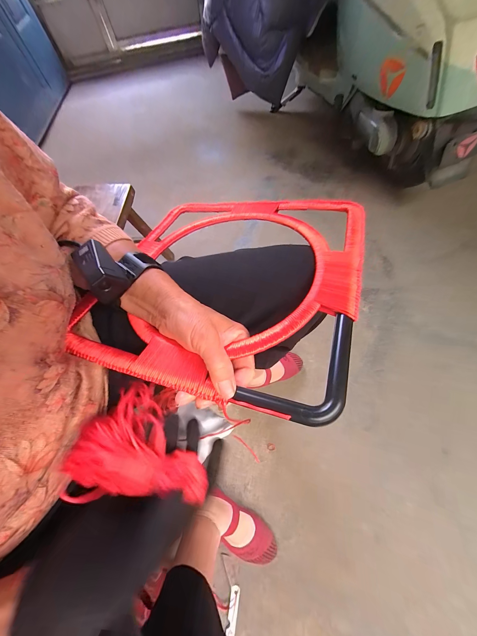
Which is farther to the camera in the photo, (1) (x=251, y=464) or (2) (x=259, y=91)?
(2) (x=259, y=91)

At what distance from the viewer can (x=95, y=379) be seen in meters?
0.249

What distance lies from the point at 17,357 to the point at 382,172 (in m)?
1.304

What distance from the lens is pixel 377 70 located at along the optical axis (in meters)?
0.697

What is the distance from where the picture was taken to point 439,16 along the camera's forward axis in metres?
0.475

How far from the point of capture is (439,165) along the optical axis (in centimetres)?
72.5

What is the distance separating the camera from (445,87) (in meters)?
0.576

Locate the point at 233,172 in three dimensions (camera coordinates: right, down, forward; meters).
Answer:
(-0.028, -0.857, 1.344)

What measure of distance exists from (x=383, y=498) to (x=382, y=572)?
0.446 feet

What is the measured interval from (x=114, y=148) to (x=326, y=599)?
2287 mm

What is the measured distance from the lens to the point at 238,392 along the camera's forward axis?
209 millimetres

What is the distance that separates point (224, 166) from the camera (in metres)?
1.358

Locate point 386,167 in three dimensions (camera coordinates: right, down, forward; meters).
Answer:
(0.612, -0.624, 0.946)

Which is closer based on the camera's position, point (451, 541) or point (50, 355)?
point (50, 355)

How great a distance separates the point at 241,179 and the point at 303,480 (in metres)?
1.454

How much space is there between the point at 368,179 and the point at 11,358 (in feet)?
4.390

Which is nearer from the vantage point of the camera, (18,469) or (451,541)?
(18,469)

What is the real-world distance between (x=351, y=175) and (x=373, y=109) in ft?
0.847

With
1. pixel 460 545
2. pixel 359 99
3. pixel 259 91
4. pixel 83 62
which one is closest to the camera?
pixel 460 545

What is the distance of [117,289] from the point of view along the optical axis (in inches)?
8.66

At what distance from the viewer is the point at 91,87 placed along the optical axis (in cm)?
171.2

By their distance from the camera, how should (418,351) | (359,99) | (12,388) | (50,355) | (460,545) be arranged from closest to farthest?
(12,388), (50,355), (460,545), (418,351), (359,99)

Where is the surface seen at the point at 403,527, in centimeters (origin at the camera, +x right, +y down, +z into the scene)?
(39.0, 49.6, 54.0)
